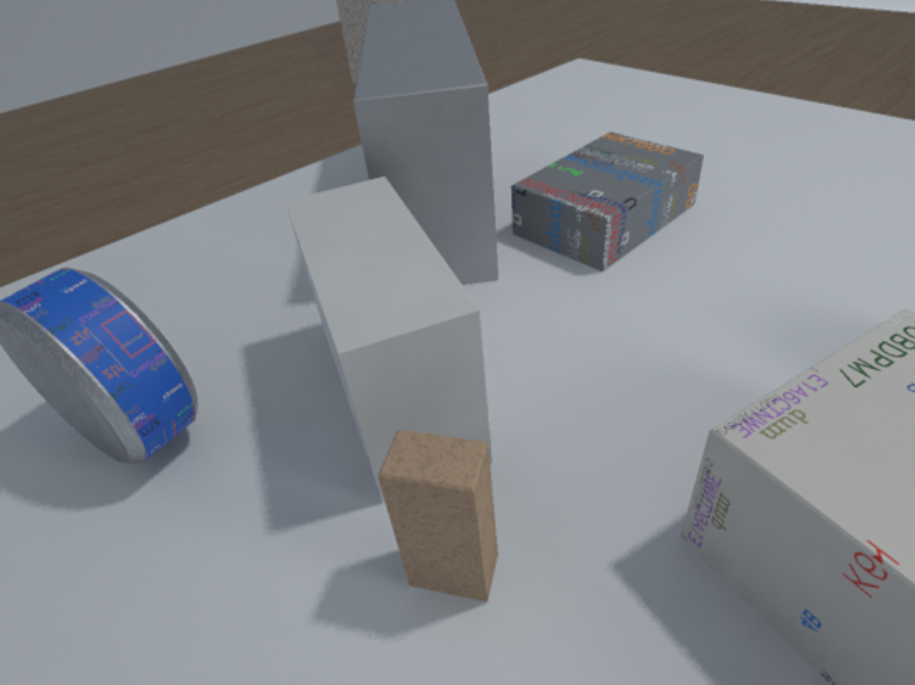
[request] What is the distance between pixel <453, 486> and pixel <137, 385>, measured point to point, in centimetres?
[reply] 14
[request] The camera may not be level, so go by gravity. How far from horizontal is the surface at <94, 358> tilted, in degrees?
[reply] 51
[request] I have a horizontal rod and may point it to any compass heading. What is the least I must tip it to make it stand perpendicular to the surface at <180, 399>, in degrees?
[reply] 9
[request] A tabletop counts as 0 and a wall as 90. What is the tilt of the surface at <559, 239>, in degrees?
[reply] 90
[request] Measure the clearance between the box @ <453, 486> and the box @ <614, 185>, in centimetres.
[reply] 19
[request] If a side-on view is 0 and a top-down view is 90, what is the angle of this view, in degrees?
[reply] 40
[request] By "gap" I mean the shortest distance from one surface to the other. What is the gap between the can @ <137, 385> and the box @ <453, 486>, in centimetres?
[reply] 11
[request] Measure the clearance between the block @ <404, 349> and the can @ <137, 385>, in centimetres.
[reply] 6
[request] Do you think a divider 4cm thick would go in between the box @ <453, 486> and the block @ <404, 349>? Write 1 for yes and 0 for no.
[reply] 0
